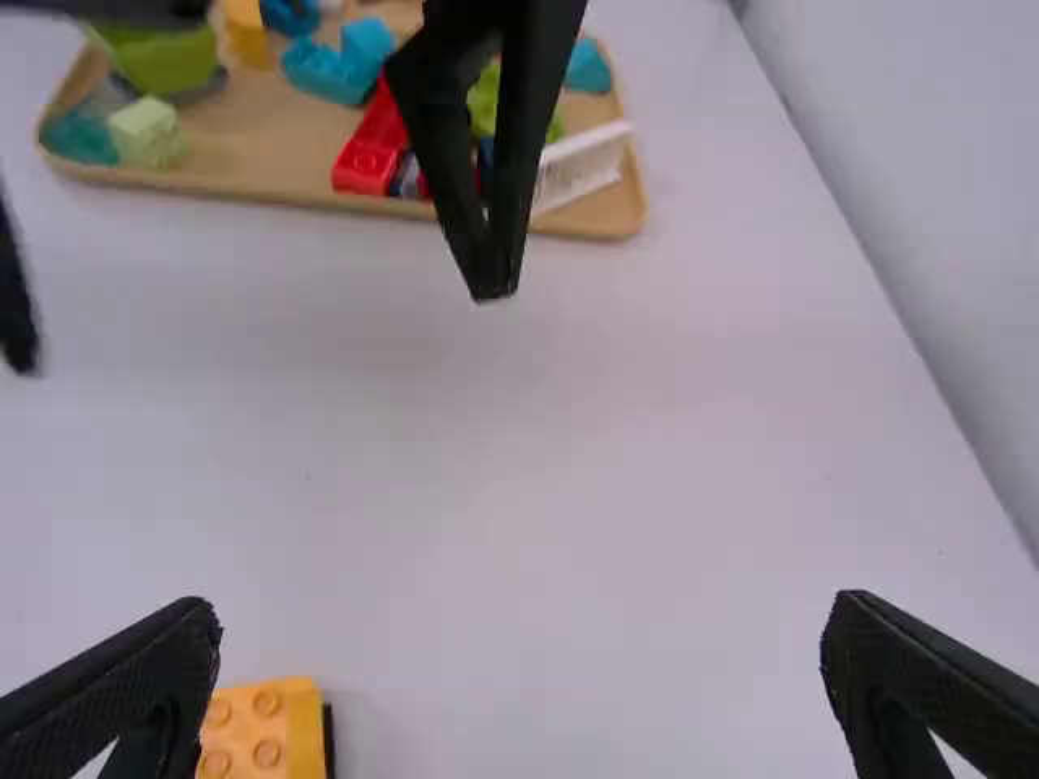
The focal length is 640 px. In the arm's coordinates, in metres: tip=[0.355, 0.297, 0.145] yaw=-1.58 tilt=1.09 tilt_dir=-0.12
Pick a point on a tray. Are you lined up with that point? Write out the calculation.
Tray: pixel (265, 138)
Going straight down, the gripper lands at: (426, 767)
Offset right in the image: about -0.138 m
Offset up in the image: about 0.356 m
Image right, in the arm's axes = (cos(yaw), sin(yaw)) = (cos(-1.58), sin(-1.58)) = (-0.009, -1.000)
Image up, in the arm's axes = (-sin(yaw), cos(yaw)) = (1.000, -0.009)
Move = offset right * image right + offset up * image up = -0.138 * (-0.009, -1.000) + 0.356 * (1.000, -0.009) = (0.357, 0.135) m
Target = tip + move = (0.355, 0.297) + (0.357, 0.135) = (0.712, 0.432) m
Length of the move = sqrt(0.357^2 + 0.135^2) = 0.382 m
Lined up (within 0.02 m)? 0.382 >= 0.02, so no
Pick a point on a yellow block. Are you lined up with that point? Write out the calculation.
Yellow block: pixel (262, 729)
Going straight down, the gripper lands at: (426, 767)
Offset right in the image: about -0.059 m
Offset up in the image: about 0.007 m
Image right, in the arm's axes = (cos(yaw), sin(yaw)) = (cos(-1.58), sin(-1.58)) = (-0.009, -1.000)
Image up, in the arm's axes = (-sin(yaw), cos(yaw)) = (1.000, -0.009)
Move = offset right * image right + offset up * image up = -0.059 * (-0.009, -1.000) + 0.007 * (1.000, -0.009) = (0.008, 0.059) m
Target = tip + move = (0.355, 0.297) + (0.008, 0.059) = (0.363, 0.356) m
Length of the move = sqrt(0.008^2 + 0.059^2) = 0.060 m
Lined up (within 0.02 m)? 0.060 >= 0.02, so no
